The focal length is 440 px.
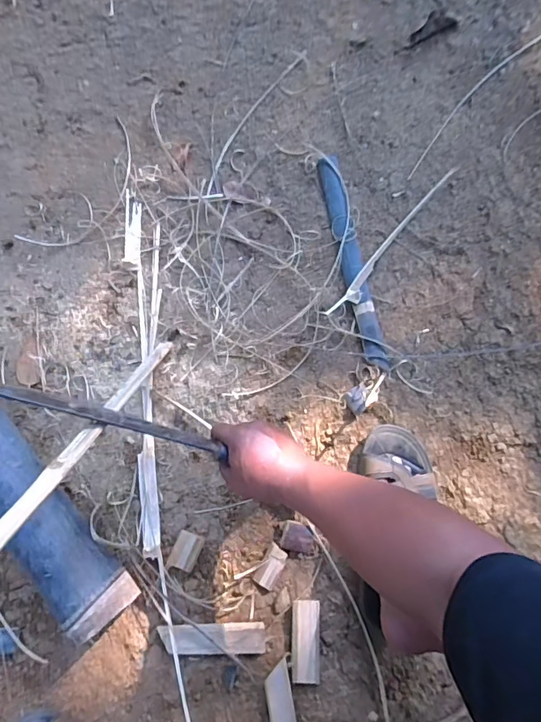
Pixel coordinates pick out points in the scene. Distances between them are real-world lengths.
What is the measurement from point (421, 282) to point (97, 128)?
0.64 m

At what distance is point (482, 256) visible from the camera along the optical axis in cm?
74.4

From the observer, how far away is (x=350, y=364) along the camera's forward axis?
702mm

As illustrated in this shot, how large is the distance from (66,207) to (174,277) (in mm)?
234

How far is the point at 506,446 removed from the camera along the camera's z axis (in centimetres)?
67.2

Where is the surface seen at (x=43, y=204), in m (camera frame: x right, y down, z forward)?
(-0.391, -0.270, 0.765)

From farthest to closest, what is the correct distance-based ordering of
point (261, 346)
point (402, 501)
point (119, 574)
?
point (261, 346)
point (119, 574)
point (402, 501)

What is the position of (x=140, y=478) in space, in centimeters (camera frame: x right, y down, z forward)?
(-19.1, 17.3, 65.6)

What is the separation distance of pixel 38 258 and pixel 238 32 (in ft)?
1.89

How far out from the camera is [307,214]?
0.77m

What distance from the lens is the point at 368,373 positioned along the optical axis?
69.1 cm

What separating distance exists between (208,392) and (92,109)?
571 mm

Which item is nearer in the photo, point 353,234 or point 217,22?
point 353,234

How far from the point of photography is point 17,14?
0.87 meters

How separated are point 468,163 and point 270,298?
43.5cm

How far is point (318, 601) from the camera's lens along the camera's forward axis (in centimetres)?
62.4

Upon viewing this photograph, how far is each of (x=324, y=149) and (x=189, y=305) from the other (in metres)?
0.38

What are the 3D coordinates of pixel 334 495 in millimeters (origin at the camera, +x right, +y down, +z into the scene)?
(62, 131, 432)

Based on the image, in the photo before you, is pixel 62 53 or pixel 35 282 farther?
pixel 62 53

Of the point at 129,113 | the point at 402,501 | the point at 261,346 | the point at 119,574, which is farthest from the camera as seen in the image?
the point at 129,113

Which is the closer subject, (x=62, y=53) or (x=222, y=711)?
(x=222, y=711)

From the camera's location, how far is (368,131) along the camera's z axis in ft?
2.65

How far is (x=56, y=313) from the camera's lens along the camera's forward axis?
722mm
